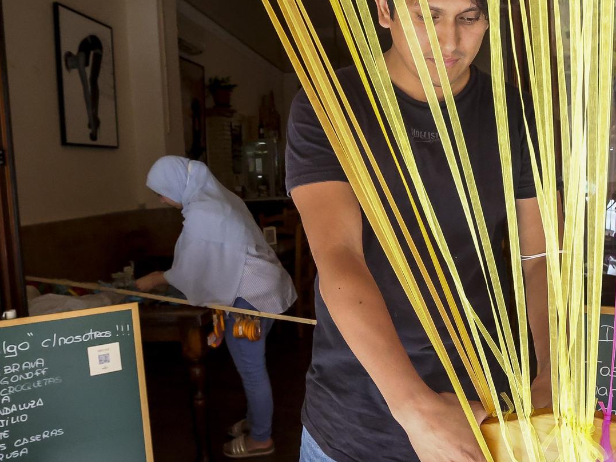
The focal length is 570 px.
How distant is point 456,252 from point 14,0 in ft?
10.2

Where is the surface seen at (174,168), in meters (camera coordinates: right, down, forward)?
(-0.61, -0.30, 2.75)

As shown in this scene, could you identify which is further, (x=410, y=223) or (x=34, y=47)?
(x=34, y=47)

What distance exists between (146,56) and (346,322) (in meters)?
4.30

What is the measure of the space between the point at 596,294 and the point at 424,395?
8.4 inches

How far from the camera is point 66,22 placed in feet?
12.1

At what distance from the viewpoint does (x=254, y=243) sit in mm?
2733

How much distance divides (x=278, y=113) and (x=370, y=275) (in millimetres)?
7463

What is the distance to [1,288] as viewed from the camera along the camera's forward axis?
1.99 metres

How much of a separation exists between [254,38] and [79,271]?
14.3 feet

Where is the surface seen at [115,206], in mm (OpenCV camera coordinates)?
(-1337, -186, 4221)

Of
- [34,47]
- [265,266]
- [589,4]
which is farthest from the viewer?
[34,47]

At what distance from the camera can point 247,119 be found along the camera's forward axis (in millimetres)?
6773

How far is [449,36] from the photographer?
2.40 ft

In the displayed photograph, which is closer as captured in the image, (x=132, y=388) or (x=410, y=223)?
(x=410, y=223)

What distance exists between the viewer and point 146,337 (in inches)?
102

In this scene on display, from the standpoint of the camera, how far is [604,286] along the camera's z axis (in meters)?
1.63

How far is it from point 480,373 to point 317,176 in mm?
421

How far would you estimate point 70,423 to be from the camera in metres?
1.76

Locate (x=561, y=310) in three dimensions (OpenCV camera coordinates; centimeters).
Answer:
(21, 7, 45)

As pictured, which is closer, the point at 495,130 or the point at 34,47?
the point at 495,130

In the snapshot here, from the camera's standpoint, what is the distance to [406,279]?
471 mm

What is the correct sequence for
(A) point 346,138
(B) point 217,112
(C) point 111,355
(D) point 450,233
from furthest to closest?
(B) point 217,112, (C) point 111,355, (D) point 450,233, (A) point 346,138
